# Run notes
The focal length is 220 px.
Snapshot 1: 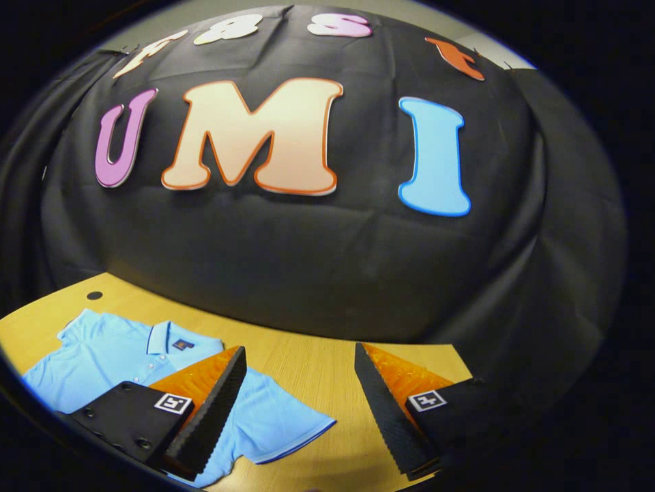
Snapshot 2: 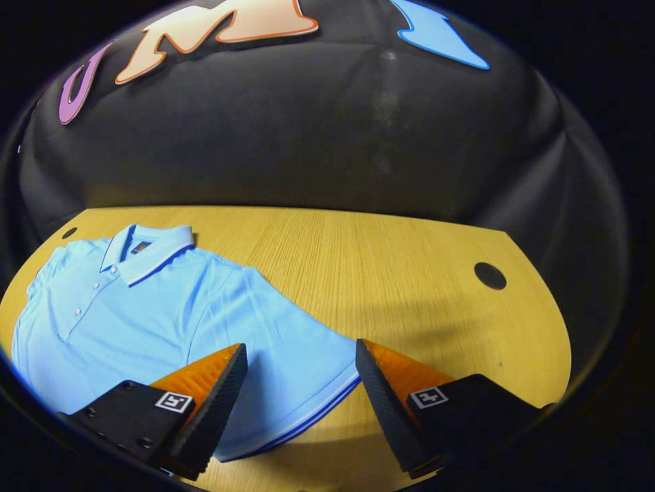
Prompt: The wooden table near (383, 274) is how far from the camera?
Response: 223 millimetres

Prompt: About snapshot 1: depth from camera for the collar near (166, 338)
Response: 316 millimetres

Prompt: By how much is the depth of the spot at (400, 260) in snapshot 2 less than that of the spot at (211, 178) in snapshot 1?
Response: 122 millimetres

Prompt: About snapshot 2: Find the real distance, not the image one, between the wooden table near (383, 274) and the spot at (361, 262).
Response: 29 millimetres

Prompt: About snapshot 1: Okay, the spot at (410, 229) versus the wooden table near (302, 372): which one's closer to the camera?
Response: the wooden table near (302, 372)

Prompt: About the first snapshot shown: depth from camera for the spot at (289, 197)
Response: 381 millimetres

